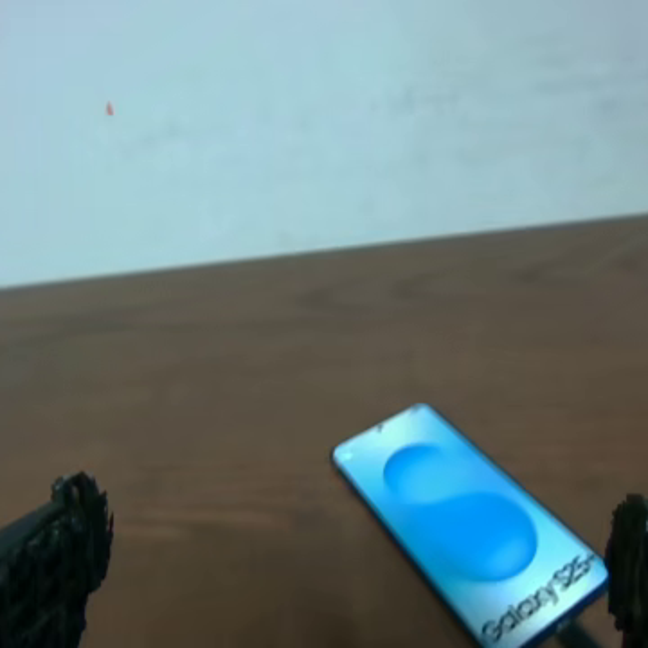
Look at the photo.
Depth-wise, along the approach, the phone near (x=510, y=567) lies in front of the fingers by 5.1 inches.
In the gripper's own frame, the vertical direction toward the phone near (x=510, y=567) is down.
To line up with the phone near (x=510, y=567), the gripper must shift right.
